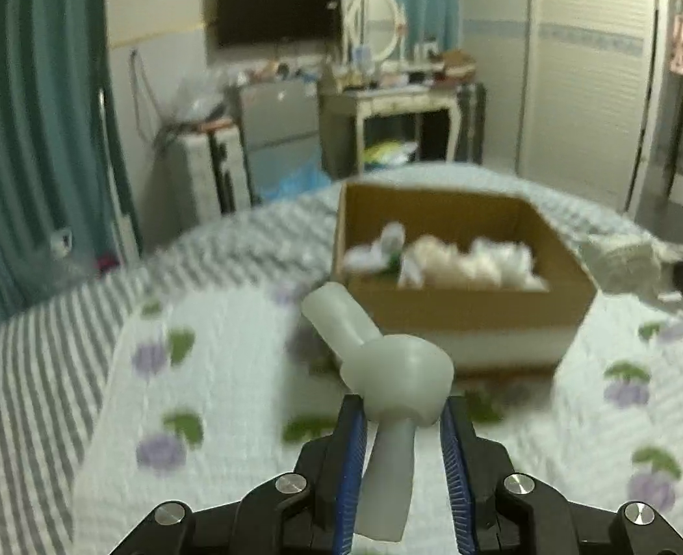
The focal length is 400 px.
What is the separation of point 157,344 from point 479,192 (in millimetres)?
379

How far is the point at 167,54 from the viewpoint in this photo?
161.7 cm

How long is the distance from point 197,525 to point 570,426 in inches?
12.28

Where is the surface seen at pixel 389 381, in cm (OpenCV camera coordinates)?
(1.5, 3.3, 12.4)

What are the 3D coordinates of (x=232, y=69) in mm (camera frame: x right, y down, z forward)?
(-586, -1066, 1819)

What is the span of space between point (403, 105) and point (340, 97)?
34.1 cm

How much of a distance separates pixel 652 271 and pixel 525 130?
259.7cm

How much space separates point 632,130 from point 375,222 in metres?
2.12

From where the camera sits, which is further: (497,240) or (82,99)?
(82,99)

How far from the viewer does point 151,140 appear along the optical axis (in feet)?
5.79

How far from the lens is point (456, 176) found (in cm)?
72.6

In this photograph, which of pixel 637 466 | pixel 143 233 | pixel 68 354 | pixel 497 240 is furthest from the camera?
pixel 143 233

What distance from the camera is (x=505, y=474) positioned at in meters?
0.07

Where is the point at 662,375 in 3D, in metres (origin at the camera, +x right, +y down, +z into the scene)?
(0.302, 0.090, 0.283)

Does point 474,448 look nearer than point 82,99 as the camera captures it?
Yes

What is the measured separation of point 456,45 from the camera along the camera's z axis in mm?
2434

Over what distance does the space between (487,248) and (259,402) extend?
0.25 m

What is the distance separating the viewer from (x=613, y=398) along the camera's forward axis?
28.7cm

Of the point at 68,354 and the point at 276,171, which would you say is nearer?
the point at 68,354

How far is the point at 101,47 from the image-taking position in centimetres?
143.5

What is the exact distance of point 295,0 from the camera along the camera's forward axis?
5.789ft

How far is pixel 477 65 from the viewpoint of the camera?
2405 millimetres

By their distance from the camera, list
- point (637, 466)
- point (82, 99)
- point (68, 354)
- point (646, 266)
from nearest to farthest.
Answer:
point (646, 266), point (637, 466), point (68, 354), point (82, 99)
